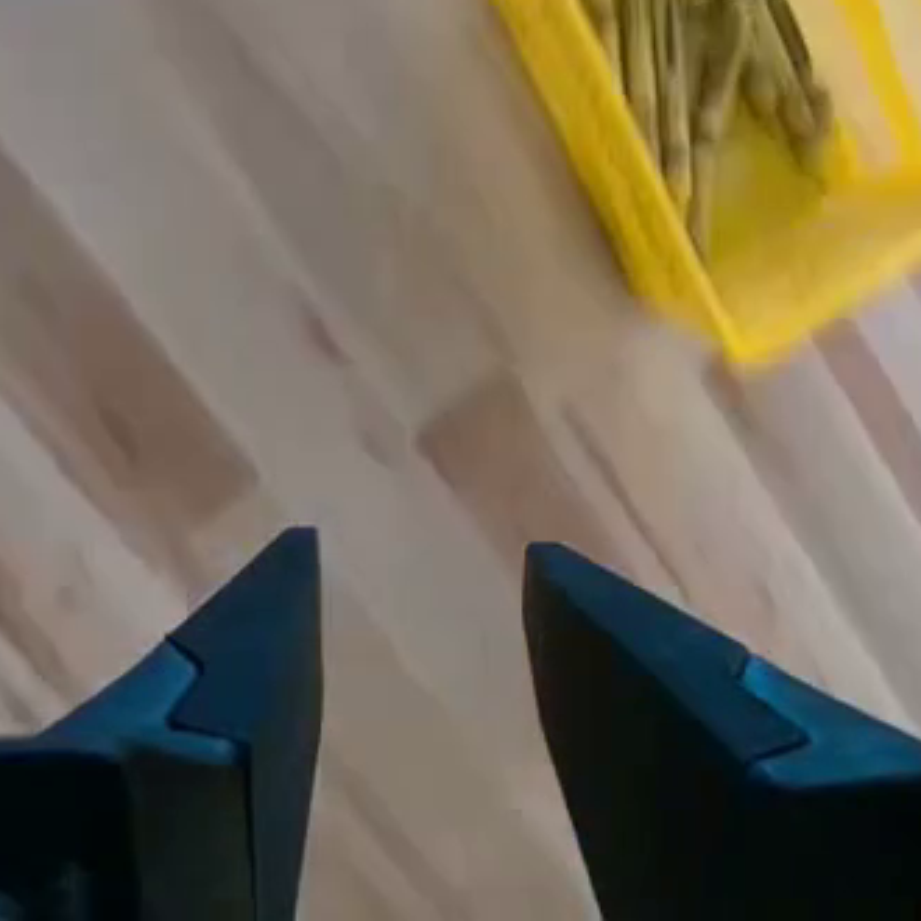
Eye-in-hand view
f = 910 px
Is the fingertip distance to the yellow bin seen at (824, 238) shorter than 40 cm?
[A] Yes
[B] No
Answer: A
